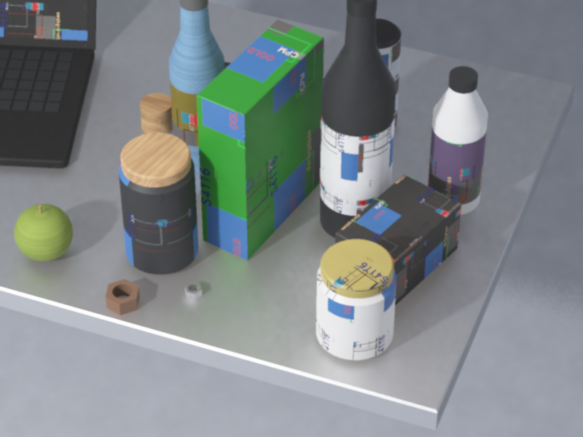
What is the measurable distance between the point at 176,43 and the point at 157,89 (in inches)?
8.22

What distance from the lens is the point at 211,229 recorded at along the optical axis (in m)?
1.944

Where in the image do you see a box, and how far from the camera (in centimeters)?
[409,229], 188.1 centimeters

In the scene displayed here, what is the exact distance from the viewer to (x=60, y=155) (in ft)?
6.721

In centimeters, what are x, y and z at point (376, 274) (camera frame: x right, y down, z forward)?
(8.3, 5.5, 178.0)

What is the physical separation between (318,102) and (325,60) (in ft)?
0.841

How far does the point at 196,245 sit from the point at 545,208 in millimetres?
1211

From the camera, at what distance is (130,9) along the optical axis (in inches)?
89.30

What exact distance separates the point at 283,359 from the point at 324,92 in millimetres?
274

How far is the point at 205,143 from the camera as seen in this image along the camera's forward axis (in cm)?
186.3

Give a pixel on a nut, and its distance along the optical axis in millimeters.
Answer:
[193, 293], 1895 millimeters

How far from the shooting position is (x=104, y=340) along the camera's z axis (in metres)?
2.805

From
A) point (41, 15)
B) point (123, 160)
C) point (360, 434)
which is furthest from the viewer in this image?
point (360, 434)

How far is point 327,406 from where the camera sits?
2.707 meters

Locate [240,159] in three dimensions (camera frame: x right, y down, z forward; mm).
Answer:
(-52, -59, 1849)

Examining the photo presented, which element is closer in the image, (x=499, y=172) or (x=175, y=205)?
(x=175, y=205)

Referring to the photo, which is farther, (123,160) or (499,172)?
(499,172)

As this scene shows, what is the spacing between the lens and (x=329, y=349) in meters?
1.834

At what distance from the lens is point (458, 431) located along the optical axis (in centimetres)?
267.3
